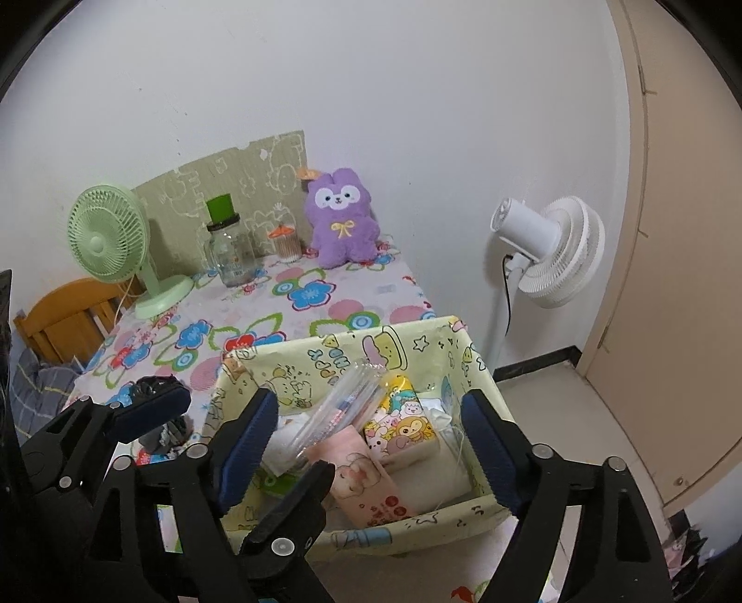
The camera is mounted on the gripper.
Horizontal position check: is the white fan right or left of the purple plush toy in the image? right
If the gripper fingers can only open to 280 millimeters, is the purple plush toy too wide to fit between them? no
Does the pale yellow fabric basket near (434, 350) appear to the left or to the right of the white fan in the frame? left
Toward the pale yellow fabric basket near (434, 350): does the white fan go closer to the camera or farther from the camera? closer
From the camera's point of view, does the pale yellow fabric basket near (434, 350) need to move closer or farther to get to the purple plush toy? farther
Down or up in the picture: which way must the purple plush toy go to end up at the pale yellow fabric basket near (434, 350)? down
